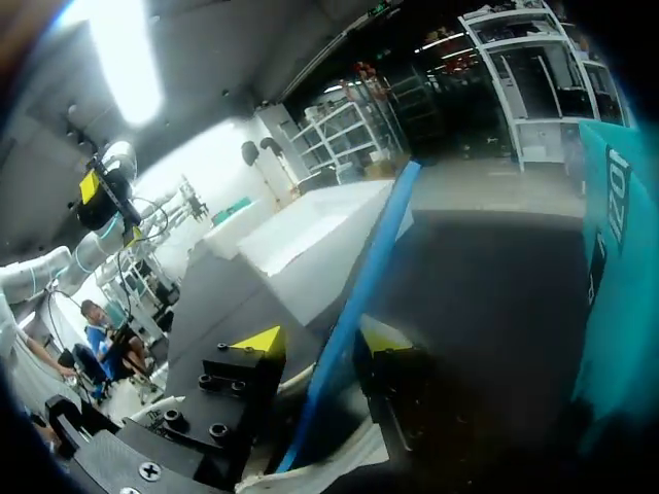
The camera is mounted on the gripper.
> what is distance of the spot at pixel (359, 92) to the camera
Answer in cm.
Roughly 246 cm
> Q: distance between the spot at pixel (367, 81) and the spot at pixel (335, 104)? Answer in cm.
Roughly 137 cm
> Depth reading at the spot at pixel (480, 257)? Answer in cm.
Roughly 24 cm
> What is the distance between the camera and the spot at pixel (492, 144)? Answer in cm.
Roughly 244 cm
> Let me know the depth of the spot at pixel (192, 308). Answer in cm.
Roughly 66 cm
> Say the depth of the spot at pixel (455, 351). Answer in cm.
Roughly 17 cm
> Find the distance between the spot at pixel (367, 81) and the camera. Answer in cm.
Roughly 246 cm
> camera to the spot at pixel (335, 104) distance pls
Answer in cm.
Roughly 369 cm
